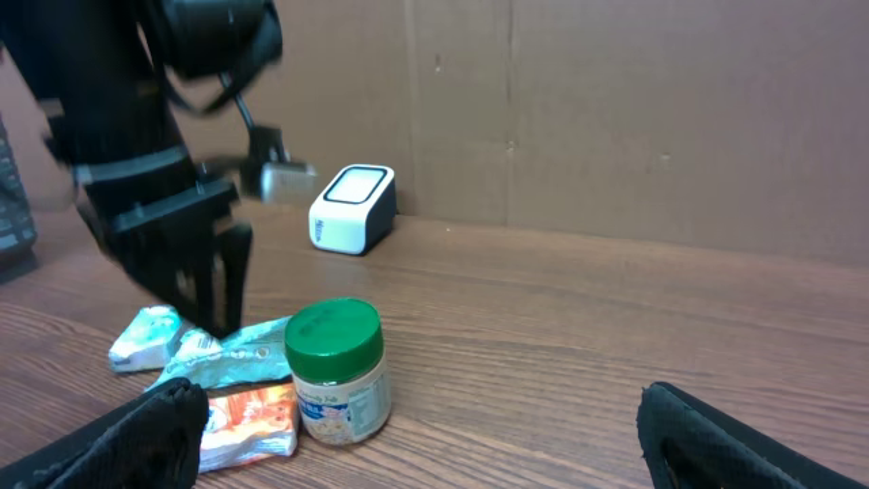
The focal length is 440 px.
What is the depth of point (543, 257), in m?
0.554
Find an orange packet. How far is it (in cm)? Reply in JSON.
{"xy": [251, 432], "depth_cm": 29.2}
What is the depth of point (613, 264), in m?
0.530
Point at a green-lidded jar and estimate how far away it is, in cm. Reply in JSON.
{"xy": [333, 334], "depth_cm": 29.2}
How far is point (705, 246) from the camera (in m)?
0.557
